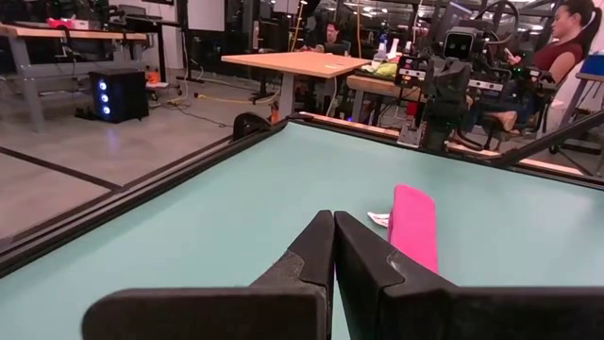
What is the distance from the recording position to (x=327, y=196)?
0.503 metres

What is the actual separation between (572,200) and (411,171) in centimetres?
30.4

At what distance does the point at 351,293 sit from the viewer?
0.266ft

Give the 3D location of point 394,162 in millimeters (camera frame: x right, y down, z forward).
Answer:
(196, -22, 663)

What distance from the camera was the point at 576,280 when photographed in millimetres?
382

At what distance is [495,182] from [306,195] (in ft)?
1.335

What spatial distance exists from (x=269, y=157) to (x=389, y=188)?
0.242 m

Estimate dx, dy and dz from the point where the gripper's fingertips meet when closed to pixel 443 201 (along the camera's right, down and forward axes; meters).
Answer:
(0.230, 0.031, 0.420)

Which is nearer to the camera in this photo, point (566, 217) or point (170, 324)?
point (170, 324)

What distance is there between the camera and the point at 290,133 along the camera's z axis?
75.7cm

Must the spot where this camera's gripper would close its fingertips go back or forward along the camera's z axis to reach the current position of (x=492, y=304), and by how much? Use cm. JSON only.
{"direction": "back", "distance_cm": 7.4}

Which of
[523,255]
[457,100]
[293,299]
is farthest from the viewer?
[457,100]

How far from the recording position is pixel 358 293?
0.246ft

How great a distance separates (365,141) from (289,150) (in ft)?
0.704

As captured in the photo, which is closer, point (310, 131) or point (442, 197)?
point (442, 197)

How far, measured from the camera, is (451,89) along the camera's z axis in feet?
1.884

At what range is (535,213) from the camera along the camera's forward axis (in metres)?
0.522

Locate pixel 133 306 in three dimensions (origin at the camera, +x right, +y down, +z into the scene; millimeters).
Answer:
(-20, 16, 36)

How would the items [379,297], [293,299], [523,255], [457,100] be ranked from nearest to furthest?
[293,299] → [379,297] → [523,255] → [457,100]

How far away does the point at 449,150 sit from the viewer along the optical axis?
70.7cm

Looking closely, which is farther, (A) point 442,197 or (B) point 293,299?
(A) point 442,197

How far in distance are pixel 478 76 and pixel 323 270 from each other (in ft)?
2.245

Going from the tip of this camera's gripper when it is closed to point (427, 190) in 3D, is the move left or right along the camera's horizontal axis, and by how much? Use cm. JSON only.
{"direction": "right", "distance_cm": 21.8}

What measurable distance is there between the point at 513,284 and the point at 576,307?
16.29 inches

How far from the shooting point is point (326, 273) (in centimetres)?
6.4

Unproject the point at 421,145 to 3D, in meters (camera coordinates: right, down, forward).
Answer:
(0.273, -0.063, 0.713)

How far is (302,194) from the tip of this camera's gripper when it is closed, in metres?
0.394
